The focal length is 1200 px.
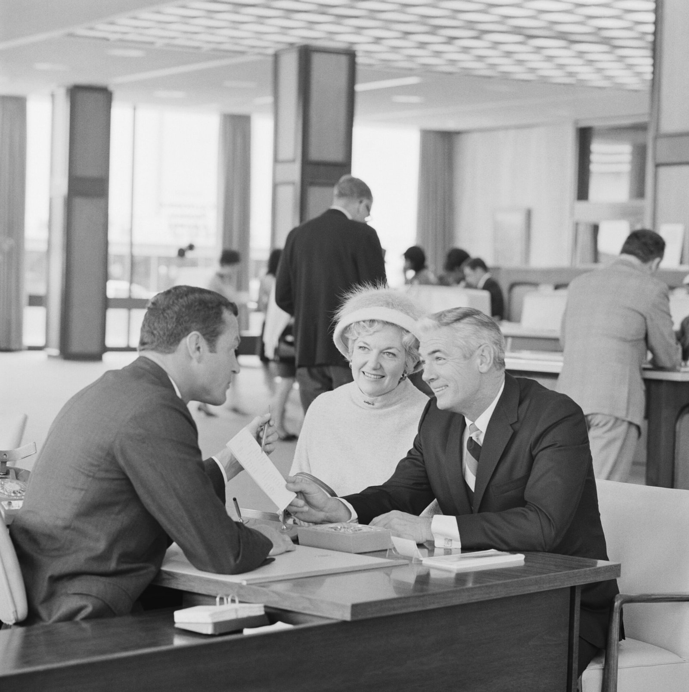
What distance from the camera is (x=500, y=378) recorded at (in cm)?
302

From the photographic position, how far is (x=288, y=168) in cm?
1135

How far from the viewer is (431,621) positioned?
230 cm

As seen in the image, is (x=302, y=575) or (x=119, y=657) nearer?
(x=119, y=657)

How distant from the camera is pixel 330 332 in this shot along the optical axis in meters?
7.07

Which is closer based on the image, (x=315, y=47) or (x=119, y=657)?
(x=119, y=657)

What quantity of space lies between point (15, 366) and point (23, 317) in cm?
270

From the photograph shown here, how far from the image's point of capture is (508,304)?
12.9 metres

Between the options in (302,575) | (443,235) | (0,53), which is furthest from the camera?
(443,235)

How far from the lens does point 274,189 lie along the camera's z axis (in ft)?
38.0

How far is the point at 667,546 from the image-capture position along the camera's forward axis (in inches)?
121

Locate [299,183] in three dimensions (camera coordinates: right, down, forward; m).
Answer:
(-0.42, -1.52, 11.18)

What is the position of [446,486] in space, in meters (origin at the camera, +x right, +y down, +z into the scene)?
(0.26, 0.36, 3.08)

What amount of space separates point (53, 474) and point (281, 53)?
32.5 feet

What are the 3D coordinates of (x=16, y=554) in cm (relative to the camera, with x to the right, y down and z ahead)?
(-66, 42, 242)

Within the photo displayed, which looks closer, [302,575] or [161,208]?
[302,575]

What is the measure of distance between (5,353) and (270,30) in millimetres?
8846

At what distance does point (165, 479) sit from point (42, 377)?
13.1 meters

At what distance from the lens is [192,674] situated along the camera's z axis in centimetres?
201

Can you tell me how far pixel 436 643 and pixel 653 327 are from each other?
436cm

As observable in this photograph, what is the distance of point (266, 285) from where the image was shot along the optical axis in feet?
39.1

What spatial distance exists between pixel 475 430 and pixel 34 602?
1.19 metres

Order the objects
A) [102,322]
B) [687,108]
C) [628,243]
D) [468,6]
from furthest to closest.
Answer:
1. [102,322]
2. [468,6]
3. [687,108]
4. [628,243]
